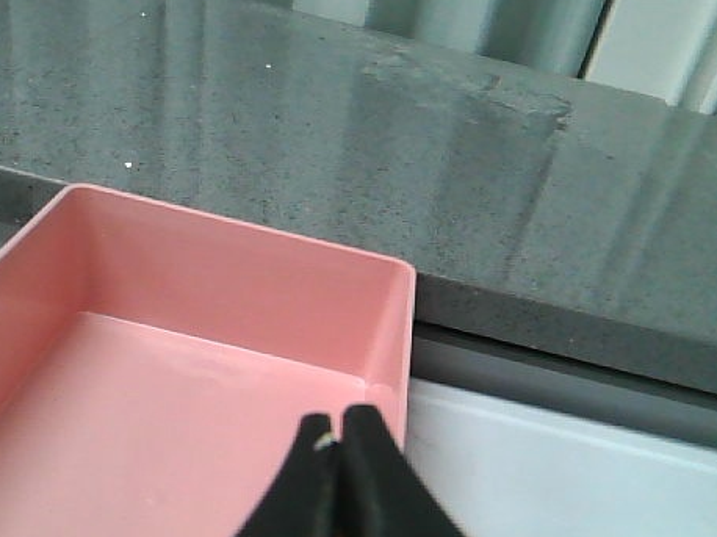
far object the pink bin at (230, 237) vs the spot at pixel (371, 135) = The spot at pixel (371, 135)
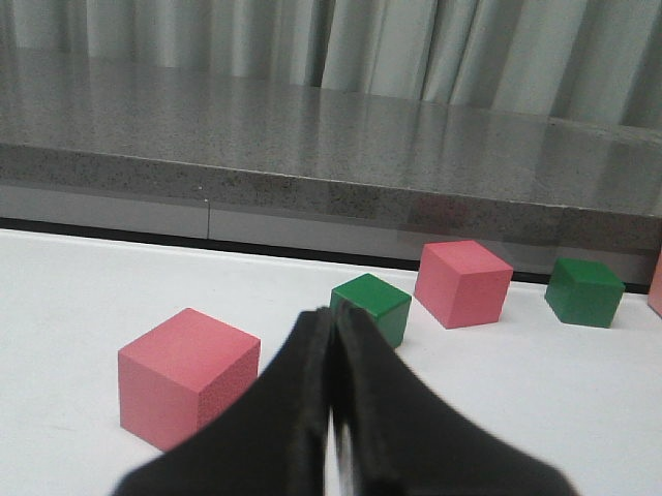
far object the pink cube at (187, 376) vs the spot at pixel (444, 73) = The spot at pixel (444, 73)
